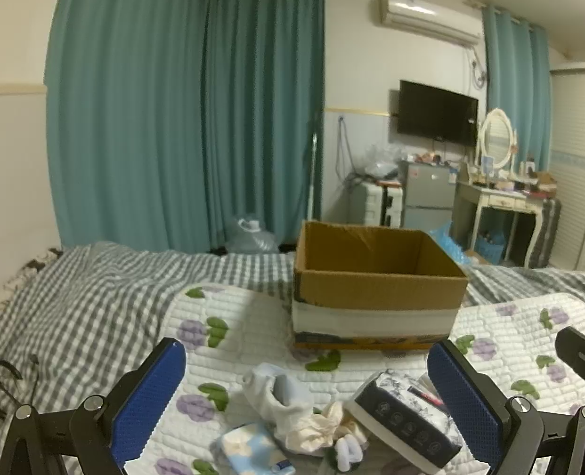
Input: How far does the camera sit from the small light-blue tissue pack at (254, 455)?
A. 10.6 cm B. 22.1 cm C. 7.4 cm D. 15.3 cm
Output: B
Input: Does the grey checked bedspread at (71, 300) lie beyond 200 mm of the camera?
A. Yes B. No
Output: A
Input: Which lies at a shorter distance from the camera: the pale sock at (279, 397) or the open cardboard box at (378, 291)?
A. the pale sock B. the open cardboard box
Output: A
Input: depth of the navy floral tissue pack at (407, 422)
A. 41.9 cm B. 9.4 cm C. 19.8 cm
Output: C
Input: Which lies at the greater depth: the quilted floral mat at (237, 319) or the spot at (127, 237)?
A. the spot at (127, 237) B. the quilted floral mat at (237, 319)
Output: A
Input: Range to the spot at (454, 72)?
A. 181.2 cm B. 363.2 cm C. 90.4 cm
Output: A
